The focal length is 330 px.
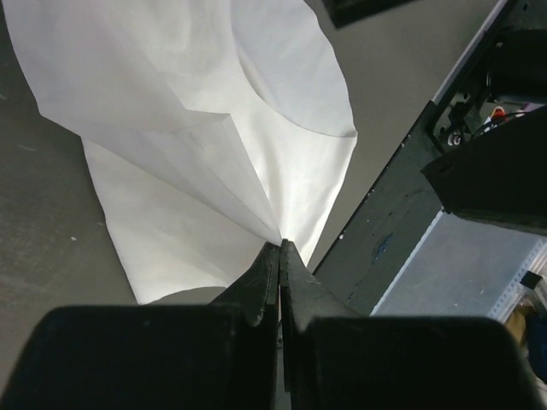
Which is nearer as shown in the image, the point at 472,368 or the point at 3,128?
the point at 472,368

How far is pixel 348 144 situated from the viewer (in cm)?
27.2

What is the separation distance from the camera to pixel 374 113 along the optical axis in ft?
0.900

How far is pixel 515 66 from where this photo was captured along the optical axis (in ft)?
0.960

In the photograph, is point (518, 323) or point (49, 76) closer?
point (49, 76)

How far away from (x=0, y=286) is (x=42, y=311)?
2.7 centimetres

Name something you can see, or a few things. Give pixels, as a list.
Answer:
- underwear (214,128)

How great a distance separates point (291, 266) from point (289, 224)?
16.2 centimetres

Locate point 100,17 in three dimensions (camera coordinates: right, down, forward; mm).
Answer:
(-79, -84, 148)

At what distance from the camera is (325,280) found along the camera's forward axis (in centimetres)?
31.9

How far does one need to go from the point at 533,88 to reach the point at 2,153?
385 mm

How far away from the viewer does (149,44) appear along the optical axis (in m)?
0.171

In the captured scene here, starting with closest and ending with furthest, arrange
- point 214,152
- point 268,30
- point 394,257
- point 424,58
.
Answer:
point 214,152 < point 268,30 < point 424,58 < point 394,257

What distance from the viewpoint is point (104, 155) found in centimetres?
17.8

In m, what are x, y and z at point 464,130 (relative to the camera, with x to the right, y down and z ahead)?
(0.189, -0.076, 0.335)

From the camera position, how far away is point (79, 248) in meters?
0.190

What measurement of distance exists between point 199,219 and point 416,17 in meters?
0.228

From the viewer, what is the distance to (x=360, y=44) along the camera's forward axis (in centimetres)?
24.1
